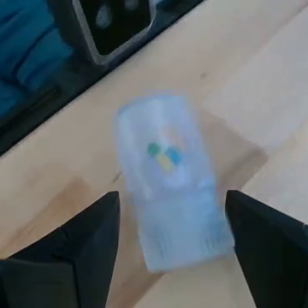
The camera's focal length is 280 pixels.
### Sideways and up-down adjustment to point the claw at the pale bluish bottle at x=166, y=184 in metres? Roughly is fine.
left: 0.00 m and up: 0.01 m

